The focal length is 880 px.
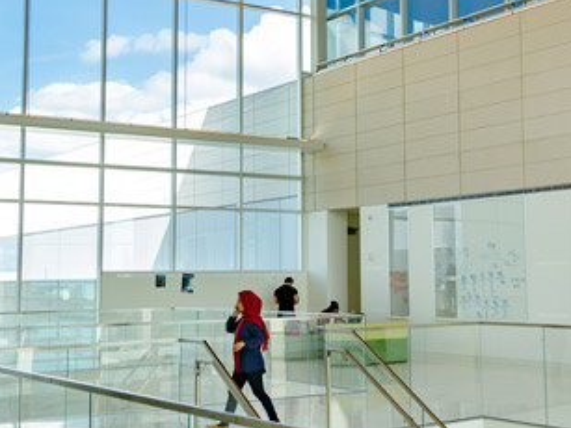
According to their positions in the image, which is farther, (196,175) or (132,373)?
(196,175)

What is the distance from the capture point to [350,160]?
1889cm

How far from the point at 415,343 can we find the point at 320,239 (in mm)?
9758

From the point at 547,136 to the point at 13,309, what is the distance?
33.2 feet

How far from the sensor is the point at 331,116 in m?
19.4

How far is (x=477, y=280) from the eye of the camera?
16.0m

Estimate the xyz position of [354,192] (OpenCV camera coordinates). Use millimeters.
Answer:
(1457, -459, 18773)

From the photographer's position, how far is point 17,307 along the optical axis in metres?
16.5

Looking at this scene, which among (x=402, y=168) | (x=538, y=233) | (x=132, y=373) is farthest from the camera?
(x=402, y=168)

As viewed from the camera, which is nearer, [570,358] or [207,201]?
[570,358]

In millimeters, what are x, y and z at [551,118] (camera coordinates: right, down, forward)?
(4356, -1577, 14594)

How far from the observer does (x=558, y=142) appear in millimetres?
14500

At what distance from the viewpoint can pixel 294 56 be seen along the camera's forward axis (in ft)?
66.3

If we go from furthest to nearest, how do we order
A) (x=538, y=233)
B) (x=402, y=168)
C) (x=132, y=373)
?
(x=402, y=168)
(x=538, y=233)
(x=132, y=373)

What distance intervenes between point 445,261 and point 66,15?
8904 millimetres

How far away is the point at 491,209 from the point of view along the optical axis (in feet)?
51.3

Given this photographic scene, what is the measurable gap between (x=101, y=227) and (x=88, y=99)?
8.54 feet

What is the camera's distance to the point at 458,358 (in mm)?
10282

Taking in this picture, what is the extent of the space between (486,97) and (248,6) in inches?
260

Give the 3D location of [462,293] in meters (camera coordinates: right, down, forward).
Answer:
(3.22, 1.44, 16.27)

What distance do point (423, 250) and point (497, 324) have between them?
6797mm

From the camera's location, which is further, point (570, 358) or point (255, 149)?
point (255, 149)

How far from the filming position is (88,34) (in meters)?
17.7
